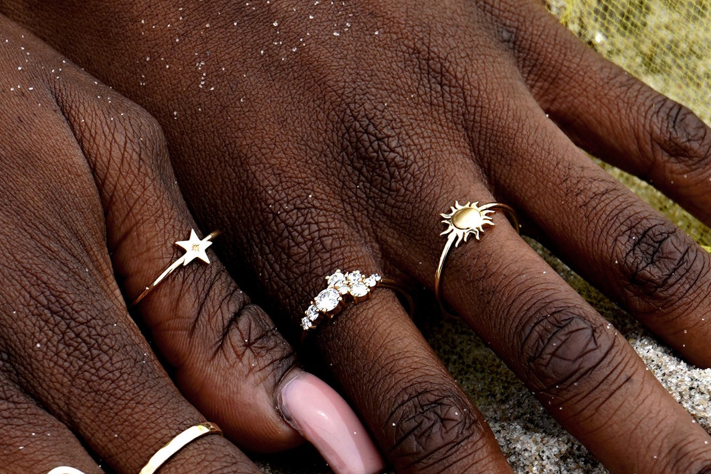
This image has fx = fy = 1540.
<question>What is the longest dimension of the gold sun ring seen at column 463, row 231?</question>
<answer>Approximately 2cm.</answer>
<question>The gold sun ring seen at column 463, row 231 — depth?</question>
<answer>Approximately 27cm.</answer>
